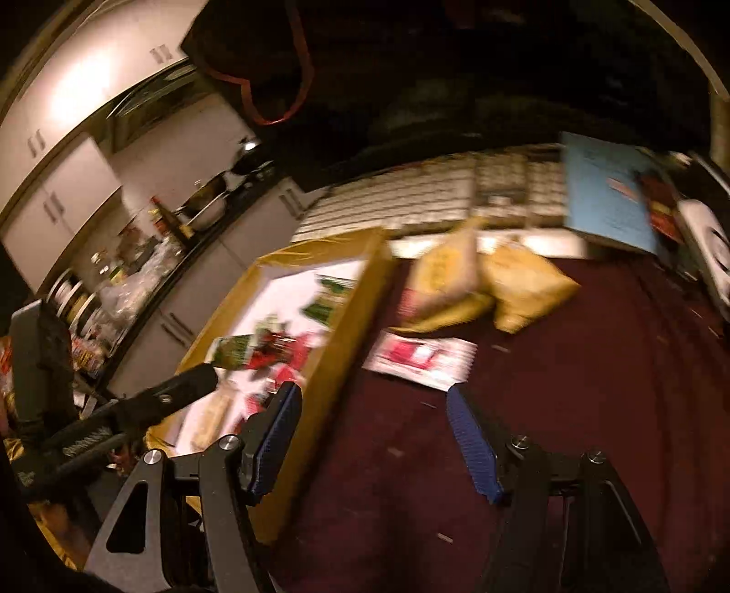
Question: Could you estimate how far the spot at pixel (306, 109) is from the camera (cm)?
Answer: 33.7

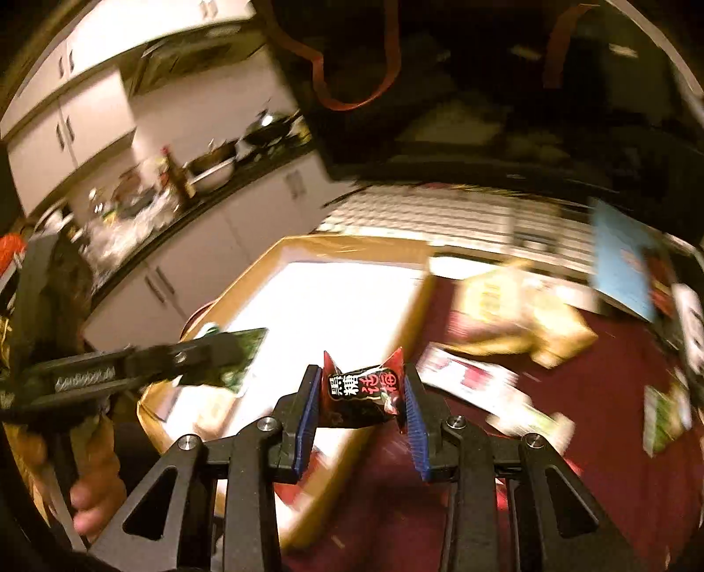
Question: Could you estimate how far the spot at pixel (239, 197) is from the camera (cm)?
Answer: 98.1

